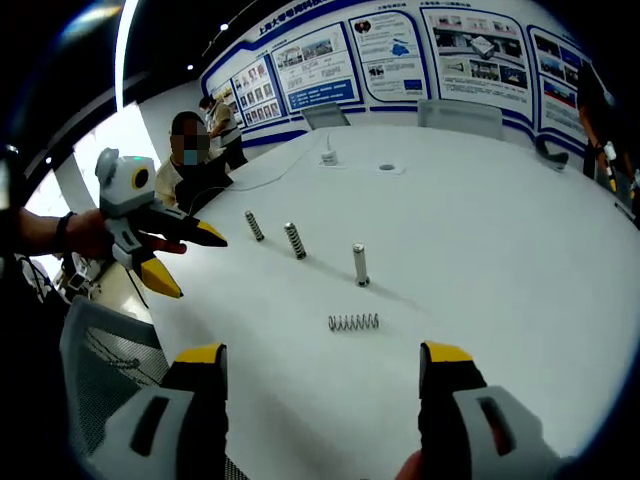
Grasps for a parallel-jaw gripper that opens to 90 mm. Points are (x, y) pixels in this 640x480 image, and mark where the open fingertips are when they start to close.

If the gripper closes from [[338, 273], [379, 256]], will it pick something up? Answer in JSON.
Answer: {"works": true}

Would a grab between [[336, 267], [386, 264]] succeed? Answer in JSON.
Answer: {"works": true}

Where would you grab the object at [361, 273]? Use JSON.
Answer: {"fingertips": [[347, 272], [372, 261]]}

